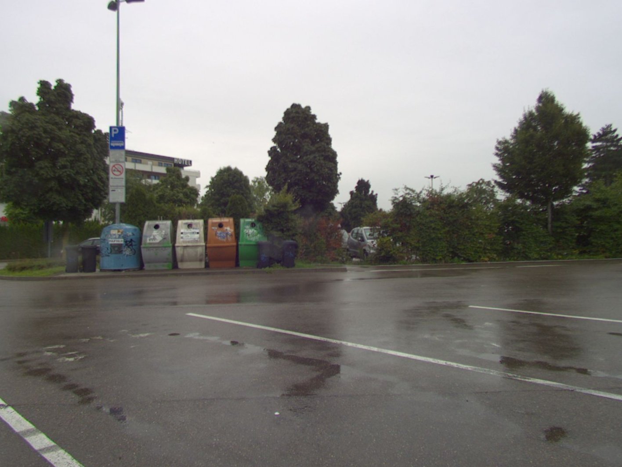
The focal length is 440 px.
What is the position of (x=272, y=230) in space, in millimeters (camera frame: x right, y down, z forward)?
(-1362, -112, 15216)

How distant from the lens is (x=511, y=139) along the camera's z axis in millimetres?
19973

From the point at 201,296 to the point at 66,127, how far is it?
10.4m

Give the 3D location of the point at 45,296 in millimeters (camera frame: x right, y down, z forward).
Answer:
(-6392, 1482, 10035)

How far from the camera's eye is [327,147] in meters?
19.2

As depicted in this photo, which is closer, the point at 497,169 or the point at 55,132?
the point at 55,132

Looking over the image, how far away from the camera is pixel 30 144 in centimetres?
1551

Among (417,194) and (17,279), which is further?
(417,194)

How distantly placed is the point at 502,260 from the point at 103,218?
133ft

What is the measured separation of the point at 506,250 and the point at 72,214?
17492mm

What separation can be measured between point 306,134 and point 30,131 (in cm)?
1111

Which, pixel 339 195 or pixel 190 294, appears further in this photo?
pixel 339 195

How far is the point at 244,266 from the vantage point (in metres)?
15.2

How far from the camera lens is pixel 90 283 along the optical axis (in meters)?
12.3

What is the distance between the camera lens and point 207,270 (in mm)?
14752

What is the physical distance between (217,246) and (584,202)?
14644mm

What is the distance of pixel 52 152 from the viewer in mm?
15980

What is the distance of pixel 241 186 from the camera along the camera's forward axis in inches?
2325

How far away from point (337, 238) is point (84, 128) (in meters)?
11.8

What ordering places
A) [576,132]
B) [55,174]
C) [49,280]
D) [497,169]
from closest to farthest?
[49,280], [55,174], [576,132], [497,169]

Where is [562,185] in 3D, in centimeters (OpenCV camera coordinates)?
(961, -179, 1786)

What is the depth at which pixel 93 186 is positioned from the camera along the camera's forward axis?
17573mm

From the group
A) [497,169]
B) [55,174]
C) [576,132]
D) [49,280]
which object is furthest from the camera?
[497,169]
